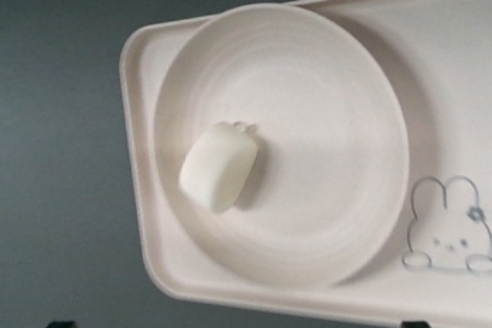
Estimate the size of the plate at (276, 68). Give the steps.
Physical size ~ 19.8 cm
Edges: (281, 4), (281, 286)
Size in pixels = 286 - 4 = 282 px
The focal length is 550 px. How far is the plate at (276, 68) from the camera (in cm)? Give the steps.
Distance from the camera = focal length * physical size / size in pixels = 550 * 19.8 / 282 = 38.6 cm
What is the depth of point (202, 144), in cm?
36.8
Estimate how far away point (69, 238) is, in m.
0.50
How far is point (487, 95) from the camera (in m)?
0.32
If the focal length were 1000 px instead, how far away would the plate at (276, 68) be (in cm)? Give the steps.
Distance from the camera = focal length * physical size / size in pixels = 1000 * 19.8 / 282 = 70.2 cm
